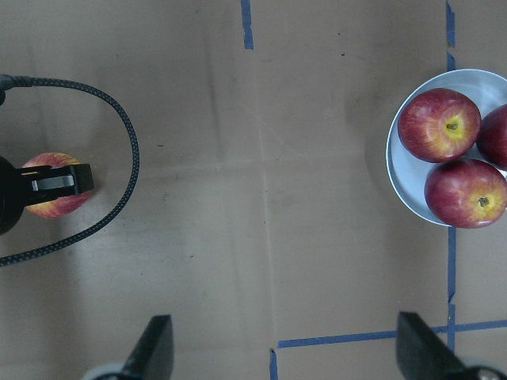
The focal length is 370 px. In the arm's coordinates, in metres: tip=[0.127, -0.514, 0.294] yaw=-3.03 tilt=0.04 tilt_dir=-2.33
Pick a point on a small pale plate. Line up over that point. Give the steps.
Small pale plate: at (485, 87)
Spot straight below the gripper: (260, 219)
Gap right in the image: about 0.262 m
Gap up in the image: about 0.151 m
Image right, in the arm's axes = (cos(yaw), sin(yaw)) = (cos(-3.03), sin(-3.03)) = (-0.994, -0.111)
Image up, in the arm's axes = (-sin(yaw), cos(yaw)) = (0.111, -0.994)
Move = gap right * image right + gap up * image up = 0.262 * (-0.994, -0.111) + 0.151 * (0.111, -0.994) = (-0.244, -0.179) m
Goal = tip + move = (0.127, -0.514) + (-0.244, -0.179) = (-0.117, -0.693) m
Distance to move = sqrt((-0.244)^2 + (-0.179)^2) = 0.303 m
Already lined up (within 0.02 m)? 0.303 >= 0.02, so no
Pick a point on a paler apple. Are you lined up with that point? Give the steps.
Paler apple: at (439, 123)
Spot straight below the gripper: (260, 219)
Gap right in the image: about 0.178 m
Gap up in the image: about 0.105 m
Image right, in the arm's axes = (cos(yaw), sin(yaw)) = (cos(-3.03), sin(-3.03)) = (-0.994, -0.111)
Image up, in the arm's axes = (-sin(yaw), cos(yaw)) = (0.111, -0.994)
Move = gap right * image right + gap up * image up = 0.178 * (-0.994, -0.111) + 0.105 * (0.111, -0.994) = (-0.165, -0.124) m
Goal = tip + move = (0.127, -0.514) + (-0.165, -0.124) = (-0.038, -0.638) m
Distance to move = sqrt((-0.165)^2 + (-0.124)^2) = 0.206 m
Lined up (within 0.02 m)? 0.206 >= 0.02, so no
